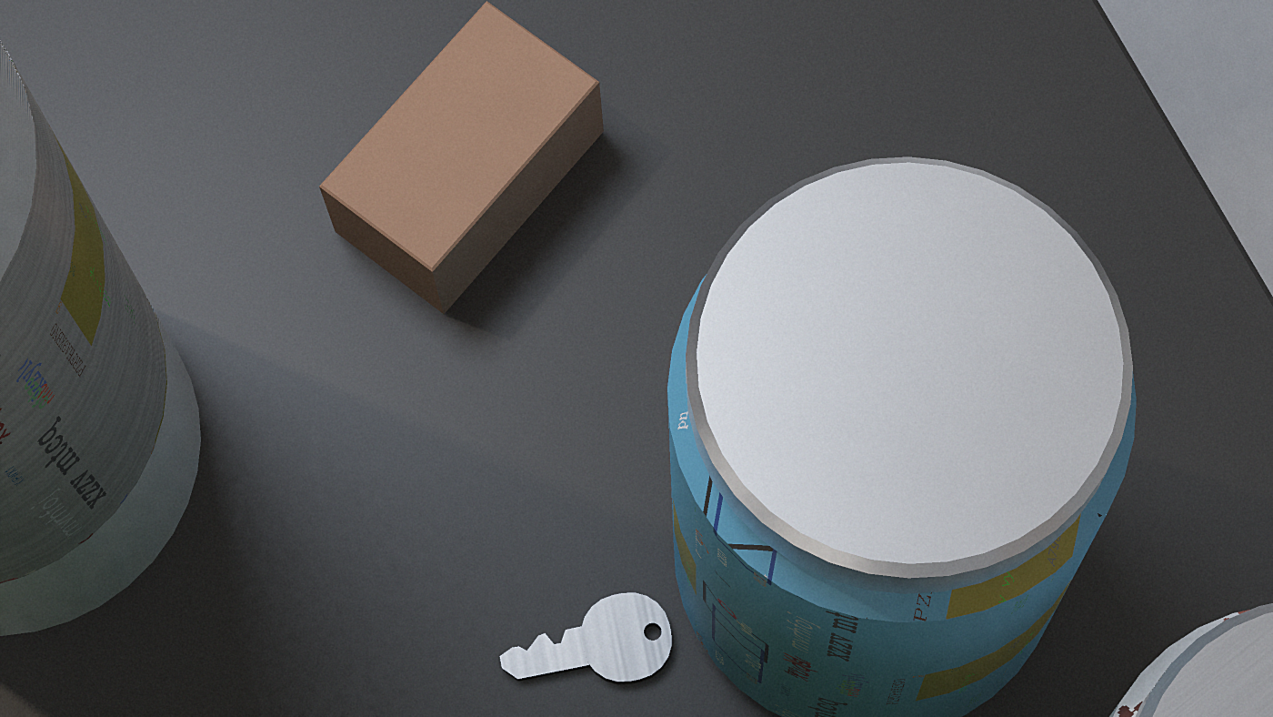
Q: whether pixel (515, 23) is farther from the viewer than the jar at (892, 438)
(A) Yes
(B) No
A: (A) Yes
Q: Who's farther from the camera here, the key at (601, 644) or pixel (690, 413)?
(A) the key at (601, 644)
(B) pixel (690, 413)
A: (A) the key at (601, 644)
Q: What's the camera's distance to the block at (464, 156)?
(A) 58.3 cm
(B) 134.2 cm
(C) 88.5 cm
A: (A) 58.3 cm
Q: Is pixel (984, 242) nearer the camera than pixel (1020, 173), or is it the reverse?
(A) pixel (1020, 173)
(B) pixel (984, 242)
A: (B) pixel (984, 242)
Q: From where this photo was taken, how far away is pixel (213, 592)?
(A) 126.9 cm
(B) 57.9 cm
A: (B) 57.9 cm
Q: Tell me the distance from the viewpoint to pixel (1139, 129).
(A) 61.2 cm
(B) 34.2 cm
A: (A) 61.2 cm
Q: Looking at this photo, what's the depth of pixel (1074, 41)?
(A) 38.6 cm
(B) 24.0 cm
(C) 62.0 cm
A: (C) 62.0 cm
